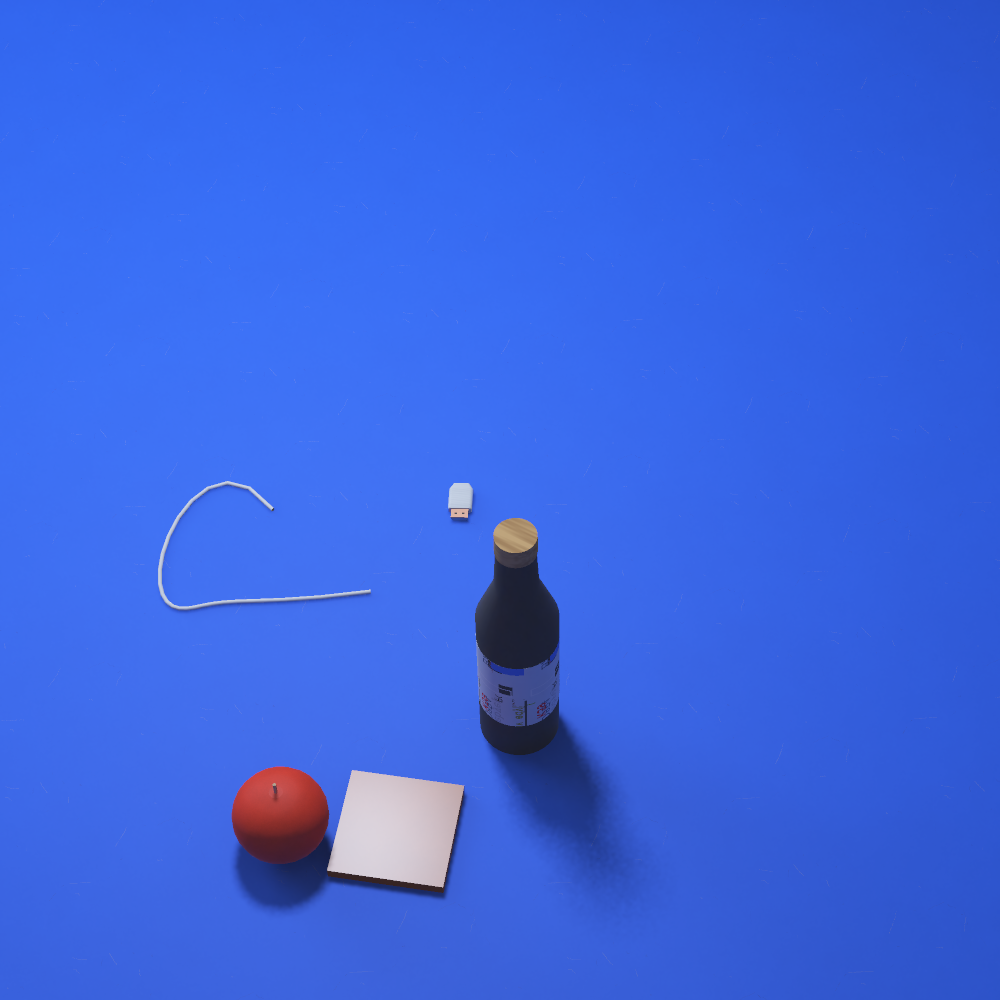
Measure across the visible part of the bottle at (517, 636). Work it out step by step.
Physical size ≈ 5.9 cm
Edge pixels: (476, 636), (559, 636)
Size in pixels = 559 - 476 = 83 px
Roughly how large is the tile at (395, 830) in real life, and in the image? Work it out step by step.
Physical size ≈ 8.5 cm
Edge pixels: (339, 822), (454, 839)
Size in pixels = sqrt((454 - 339)^2 + (839 - 822)^2) = 116 px
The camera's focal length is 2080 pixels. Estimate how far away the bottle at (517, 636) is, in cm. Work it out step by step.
Depth = focal length * physical size / size in pixels = 2080 * 5.9 / 83 = 147.9 cm
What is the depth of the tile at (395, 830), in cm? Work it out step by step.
Depth = focal length * physical size / size in pixels = 2080 * 8.5 / 116 = 152.4 cm
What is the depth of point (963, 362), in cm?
180.2
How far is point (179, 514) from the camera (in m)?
1.709
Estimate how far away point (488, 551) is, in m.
1.683
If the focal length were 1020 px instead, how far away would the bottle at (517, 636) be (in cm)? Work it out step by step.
Depth = focal length * physical size / size in pixels = 1020 * 5.9 / 83 = 72.5 cm
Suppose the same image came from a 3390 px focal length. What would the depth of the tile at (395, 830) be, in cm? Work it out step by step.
Depth = focal length * physical size / size in pixels = 3390 * 8.5 / 116 = 248.4 cm
